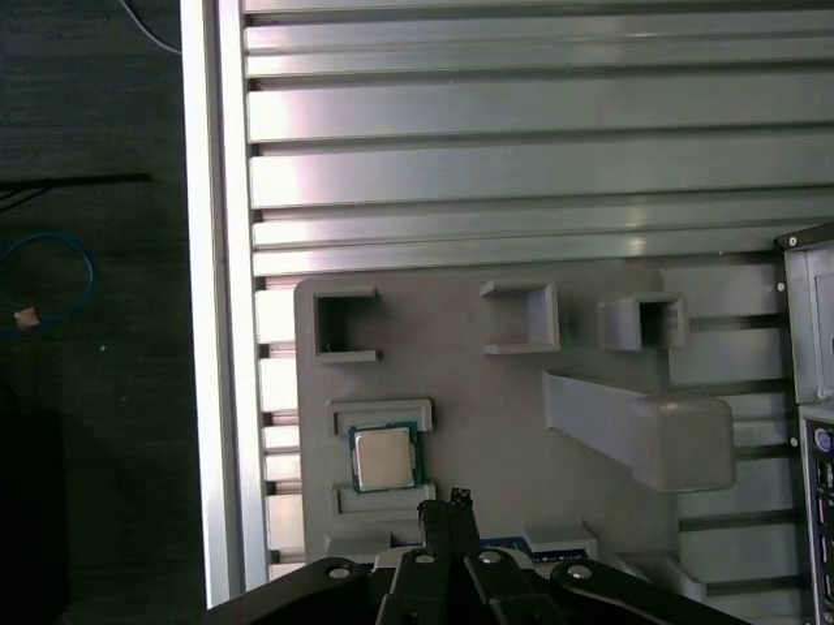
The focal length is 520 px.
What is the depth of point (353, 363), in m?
0.30
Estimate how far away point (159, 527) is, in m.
1.13
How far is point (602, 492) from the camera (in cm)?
30.2
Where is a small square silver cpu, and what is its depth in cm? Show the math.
Pixel: (383, 452)
Edge pixels: (381, 428), (386, 489)
Span in pixels = sqrt((386 - 381)**2 + (489 - 428)**2) = 61 px
Physical span ~ 3.4 cm
Distance from the camera = focal length * physical span / span in pixels = 520 * 3.4 / 61 = 29.0 cm
